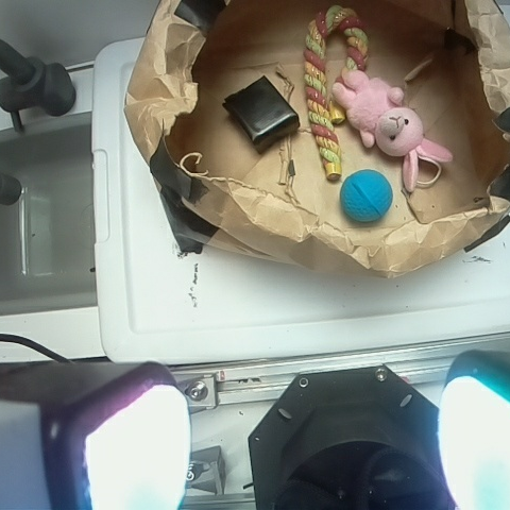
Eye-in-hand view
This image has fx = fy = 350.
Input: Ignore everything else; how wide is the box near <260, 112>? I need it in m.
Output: 0.040 meters
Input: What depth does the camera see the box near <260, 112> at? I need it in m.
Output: 0.273 meters
